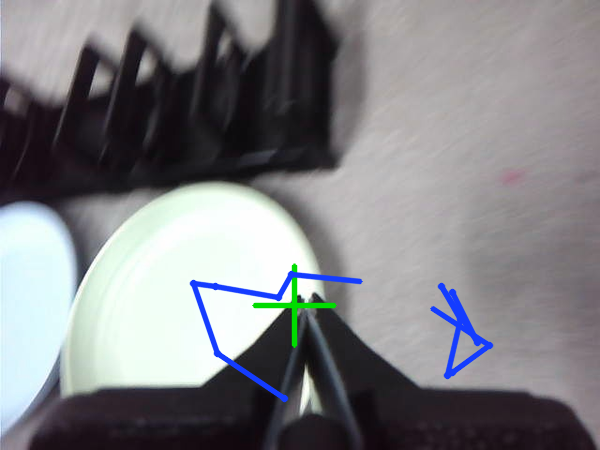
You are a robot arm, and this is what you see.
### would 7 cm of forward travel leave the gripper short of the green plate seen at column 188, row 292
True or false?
true

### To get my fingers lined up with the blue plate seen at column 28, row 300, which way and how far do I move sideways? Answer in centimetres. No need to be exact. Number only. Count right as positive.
-25

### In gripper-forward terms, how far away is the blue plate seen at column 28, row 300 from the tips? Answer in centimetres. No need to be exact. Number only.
21

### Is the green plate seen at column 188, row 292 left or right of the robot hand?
left

